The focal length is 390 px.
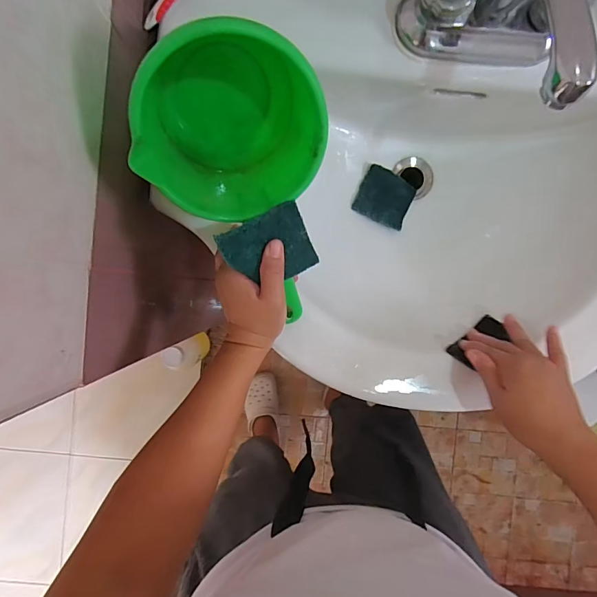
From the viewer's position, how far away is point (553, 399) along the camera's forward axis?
0.337 m

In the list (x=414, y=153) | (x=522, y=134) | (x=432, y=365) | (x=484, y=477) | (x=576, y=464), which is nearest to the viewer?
(x=576, y=464)

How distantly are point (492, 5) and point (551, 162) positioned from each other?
211 mm

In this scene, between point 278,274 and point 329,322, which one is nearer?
point 278,274

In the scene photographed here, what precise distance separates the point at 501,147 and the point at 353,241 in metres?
0.227

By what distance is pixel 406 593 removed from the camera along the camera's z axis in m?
0.201

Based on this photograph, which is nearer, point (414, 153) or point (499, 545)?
point (414, 153)

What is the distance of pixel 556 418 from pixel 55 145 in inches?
17.07

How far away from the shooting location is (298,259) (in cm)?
35.7

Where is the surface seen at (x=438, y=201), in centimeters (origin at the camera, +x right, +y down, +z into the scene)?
(19.9, -13.7, 55.8)

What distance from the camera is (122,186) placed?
0.362m

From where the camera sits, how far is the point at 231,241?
1.041 feet

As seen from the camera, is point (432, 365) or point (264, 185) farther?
point (432, 365)

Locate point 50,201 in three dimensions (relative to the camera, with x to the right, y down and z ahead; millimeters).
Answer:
(-167, -65, 264)

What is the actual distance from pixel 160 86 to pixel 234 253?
165 millimetres

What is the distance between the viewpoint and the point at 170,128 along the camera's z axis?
0.363 meters

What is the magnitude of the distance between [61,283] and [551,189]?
0.544 metres

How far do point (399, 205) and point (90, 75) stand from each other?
1.277 ft

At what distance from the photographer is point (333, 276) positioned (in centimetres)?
50.5

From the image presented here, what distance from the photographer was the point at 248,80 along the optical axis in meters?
0.378

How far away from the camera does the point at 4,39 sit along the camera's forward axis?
21.2 centimetres

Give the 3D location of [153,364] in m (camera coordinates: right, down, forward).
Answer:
(-0.478, 0.217, 1.295)

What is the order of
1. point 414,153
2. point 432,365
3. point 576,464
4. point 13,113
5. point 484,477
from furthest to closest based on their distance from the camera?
point 484,477, point 414,153, point 432,365, point 576,464, point 13,113
